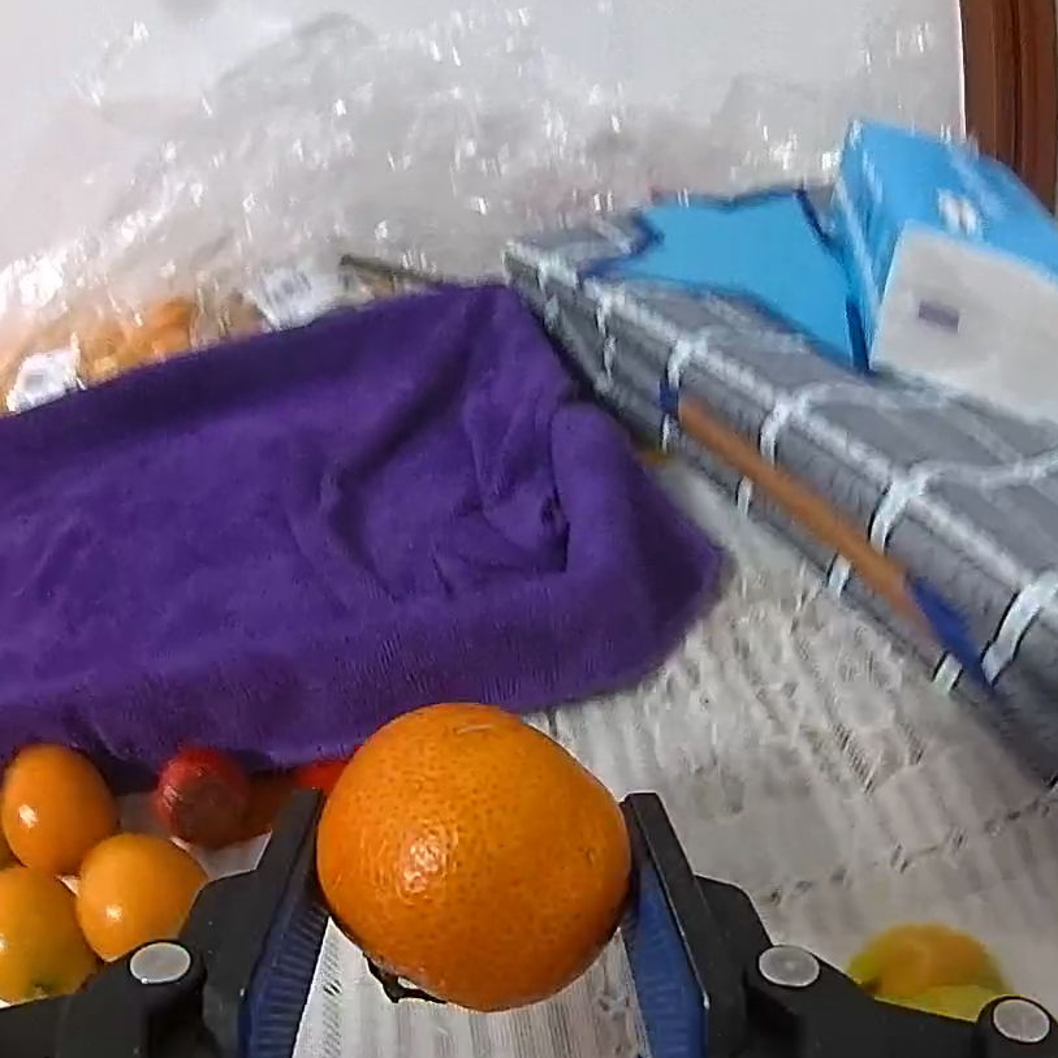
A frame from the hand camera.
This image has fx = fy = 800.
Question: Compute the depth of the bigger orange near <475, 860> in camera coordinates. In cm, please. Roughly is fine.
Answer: 9 centimetres, roughly.

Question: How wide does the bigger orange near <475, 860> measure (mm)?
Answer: Around 40 millimetres, I'd say.

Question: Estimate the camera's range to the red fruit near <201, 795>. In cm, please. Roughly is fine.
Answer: Estimated at 18 centimetres.

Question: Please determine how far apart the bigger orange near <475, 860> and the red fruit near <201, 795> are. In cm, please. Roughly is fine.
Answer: Around 11 centimetres.

